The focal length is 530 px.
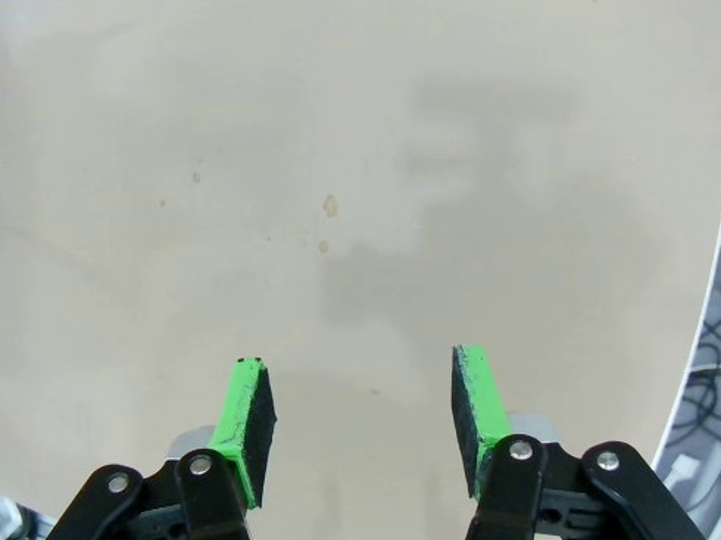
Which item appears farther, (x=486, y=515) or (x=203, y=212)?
(x=203, y=212)

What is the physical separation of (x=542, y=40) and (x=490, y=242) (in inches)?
4.43

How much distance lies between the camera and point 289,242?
29.0 cm

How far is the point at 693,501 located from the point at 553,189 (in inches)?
54.43

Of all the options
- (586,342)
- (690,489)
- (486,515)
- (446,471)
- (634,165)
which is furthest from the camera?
(690,489)

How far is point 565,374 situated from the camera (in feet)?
0.963

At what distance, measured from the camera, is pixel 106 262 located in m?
0.305

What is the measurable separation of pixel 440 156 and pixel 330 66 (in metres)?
0.075

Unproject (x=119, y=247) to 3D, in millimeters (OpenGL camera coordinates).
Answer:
(-147, 13, -301)

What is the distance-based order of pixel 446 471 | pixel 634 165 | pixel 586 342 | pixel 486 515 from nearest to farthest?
1. pixel 486 515
2. pixel 634 165
3. pixel 586 342
4. pixel 446 471

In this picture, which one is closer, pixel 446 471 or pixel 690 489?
pixel 446 471

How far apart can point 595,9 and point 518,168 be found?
0.100 meters

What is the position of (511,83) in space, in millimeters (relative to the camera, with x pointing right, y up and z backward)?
(79, 97, -259)

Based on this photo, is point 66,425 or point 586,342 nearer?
point 586,342

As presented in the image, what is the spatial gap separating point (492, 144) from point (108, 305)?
249 mm

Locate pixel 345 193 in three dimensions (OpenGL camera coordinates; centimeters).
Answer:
(-0.8, 4.1, -28.1)

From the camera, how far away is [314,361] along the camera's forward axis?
0.306 meters

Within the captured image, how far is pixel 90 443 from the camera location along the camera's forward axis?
1.114ft

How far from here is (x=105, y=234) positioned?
0.300m

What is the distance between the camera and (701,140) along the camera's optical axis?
10.00 inches

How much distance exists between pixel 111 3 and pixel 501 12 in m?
0.226

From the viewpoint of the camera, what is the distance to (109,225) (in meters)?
0.299

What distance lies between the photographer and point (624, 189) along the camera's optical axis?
266 mm
